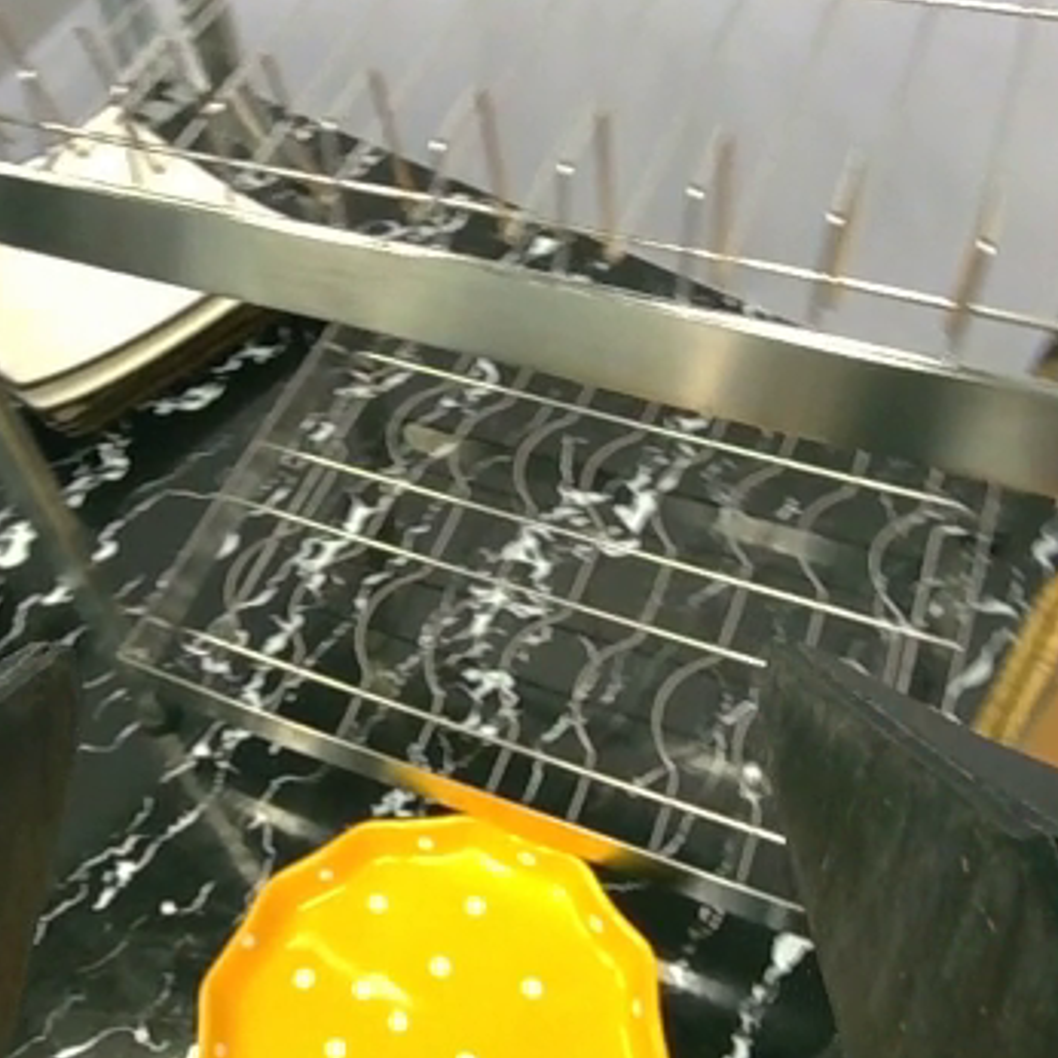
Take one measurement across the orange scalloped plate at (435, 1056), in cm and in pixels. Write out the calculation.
True span ≈ 19.2 cm
Edges: (203, 1027), (658, 1027)
Span in the image = 658 - 203 = 455 px
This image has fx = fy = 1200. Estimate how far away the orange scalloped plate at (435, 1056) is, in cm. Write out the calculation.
Distance = focal length · true span / span in the image = 1200 · 19.2 / 455 = 50.6 cm
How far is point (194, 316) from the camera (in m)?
0.76
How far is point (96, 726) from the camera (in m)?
0.64
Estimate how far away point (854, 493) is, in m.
0.68
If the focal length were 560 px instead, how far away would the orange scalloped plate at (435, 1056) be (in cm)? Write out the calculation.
Distance = focal length · true span / span in the image = 560 · 19.2 / 455 = 23.6 cm
